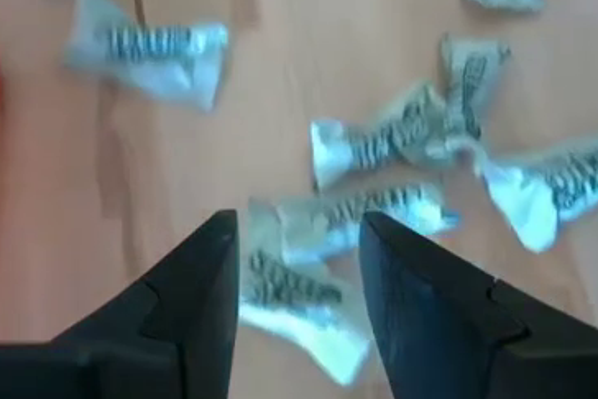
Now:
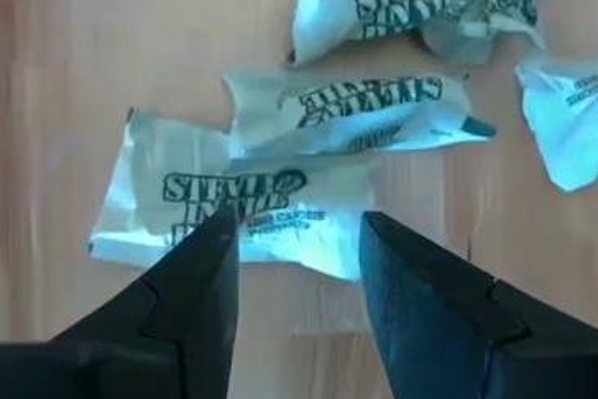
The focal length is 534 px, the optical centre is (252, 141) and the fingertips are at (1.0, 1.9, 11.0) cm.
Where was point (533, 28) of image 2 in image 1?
[477, 143]
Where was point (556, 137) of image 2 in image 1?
[519, 213]
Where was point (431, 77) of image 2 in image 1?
[412, 184]
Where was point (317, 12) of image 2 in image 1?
[327, 154]
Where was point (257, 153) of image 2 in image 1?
[301, 254]
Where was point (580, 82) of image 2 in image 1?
[526, 172]
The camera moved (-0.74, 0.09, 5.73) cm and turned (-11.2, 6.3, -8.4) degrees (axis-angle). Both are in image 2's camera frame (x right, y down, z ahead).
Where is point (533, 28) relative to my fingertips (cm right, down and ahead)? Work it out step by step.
Match in image 1: (477, 143)
Lens distortion: small
Without the rotation = (477, 143) rotated by (11.2, -6.3, 8.4) degrees = (418, 68)
Disparity in x = 418 − 533 = -115 px
Pixels from centre = 418 − 252 = 166 px
Depth = (focal length × move right − pixels from centre × move ahead) ÷ disparity = (534 × (-0.74) − 166 × 5.73) ÷ (-115) = (-395.16 − 951.18) ÷ (-115) = -1346.34 ÷ (-115) = 11.7 cm
Right of the camera = (x − centre x) × depth ÷ focal length = (533 − 252) × 11.7 ÷ 534 = 6.2 cm
Down from the camera = (y − centre y) × depth ÷ focal length = (28 − 141) × 11.7 ÷ 534 = -2.5 cm
Offset = (right, down, depth) − fingertips = (6.2, -2.5, 11.7) − (1.0, 1.9, 11.0) = (5.2, -4.4, 0.7) cm
Between the fingers? no
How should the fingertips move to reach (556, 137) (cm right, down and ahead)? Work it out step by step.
Match in image 1: (519, 213)
Lens distortion: small
Without the rotation = (519, 213) rotated by (11.2, -6.3, 8.4) degrees = (441, 139)
Disparity in x = 441 − 556 = -115 px
Pixels from centre = 441 − 252 = 189 px
Depth = (focal length × move right − pixels from centre × move ahead) ÷ disparity = (534 × (-0.74) − 189 × 5.73) ÷ (-115) = (-395.16 − 1082.97) ÷ (-115) = -1478.13 ÷ (-115) = 12.9 cm
Right of the camera = (x − centre x) × depth ÷ focal length = (556 − 252) × 12.9 ÷ 534 = 7.3 cm
Down from the camera = (y − centre y) × depth ÷ focal length = (137 − 141) × 12.9 ÷ 534 = -0.1 cm
Offset = (right, down, depth) − fingertips = (7.3, -0.1, 12.9) − (1.0, 1.9, 11.0) = (6.3, -2.0, 1.9) cm
Between the fingers? no
